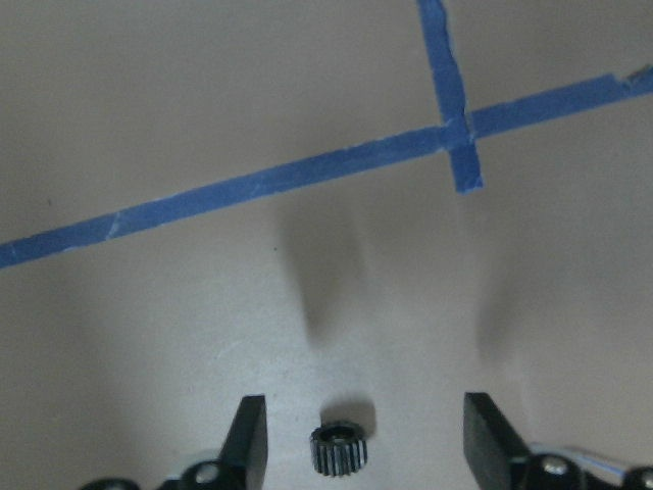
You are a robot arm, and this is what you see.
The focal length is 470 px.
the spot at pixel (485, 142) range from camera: 0.172 meters
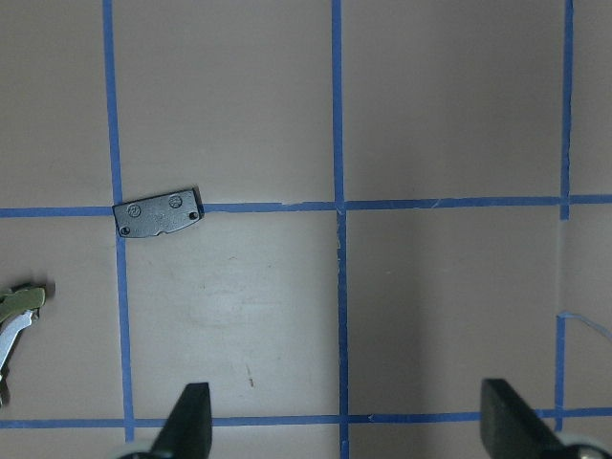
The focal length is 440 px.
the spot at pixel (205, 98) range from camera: 0.471 meters
